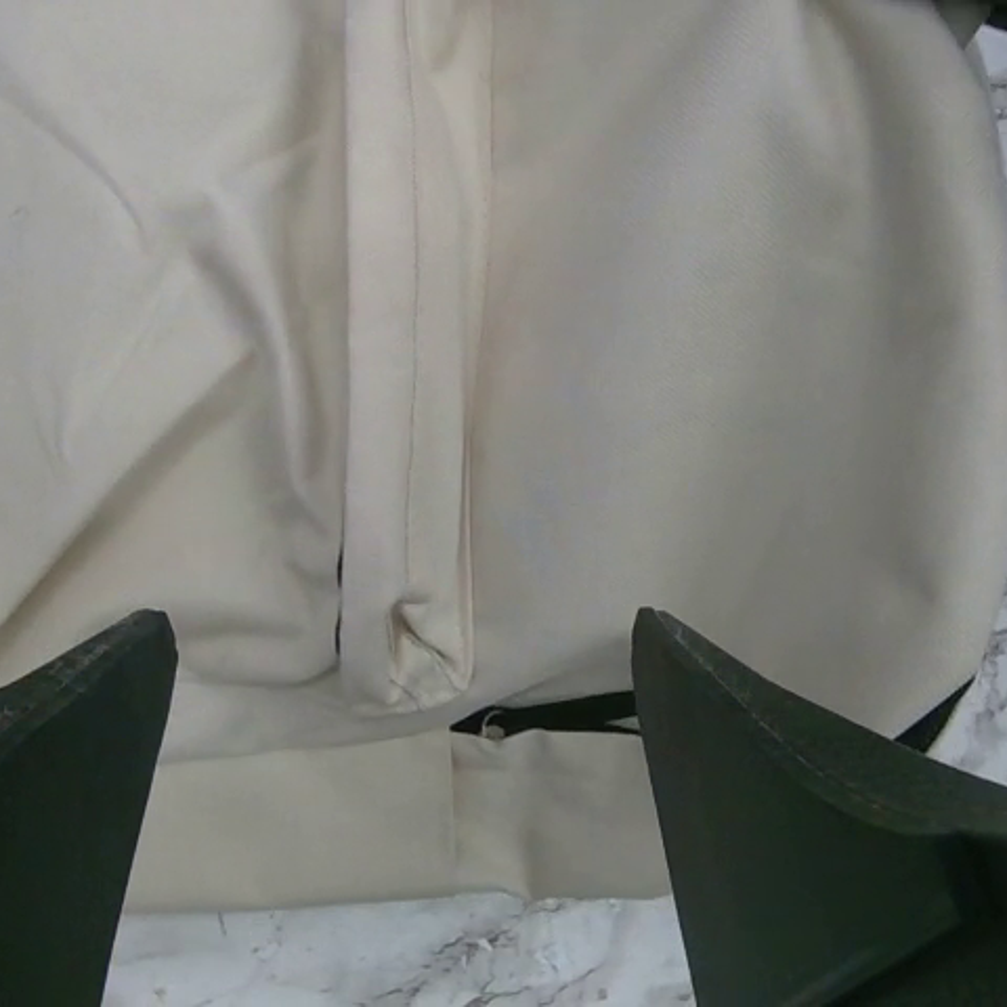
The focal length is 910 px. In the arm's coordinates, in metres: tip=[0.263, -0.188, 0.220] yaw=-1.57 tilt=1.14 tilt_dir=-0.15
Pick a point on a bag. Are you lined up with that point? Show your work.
Bag: at (389, 334)
Where the gripper would land, going straight down: (281, 680)
Gap right in the picture ~ 0.015 m
Gap up in the picture ~ 0.084 m
Picture right, in the arm's axes = (cos(yaw), sin(yaw)) = (cos(-1.57), sin(-1.57)) = (0.001, -1.000)
Picture up, in the arm's axes = (-sin(yaw), cos(yaw)) = (1.000, 0.001)
Move = gap right * picture right + gap up * picture up = 0.015 * (0.001, -1.000) + 0.084 * (1.000, 0.001) = (0.084, -0.015) m
New position = tip + move = (0.263, -0.188) + (0.084, -0.015) = (0.347, -0.203) m
Length of the move = sqrt(0.084**2 + (-0.015)**2) = 0.085 m
Lined up (within 0.02 m)? 0.085 >= 0.02, so no
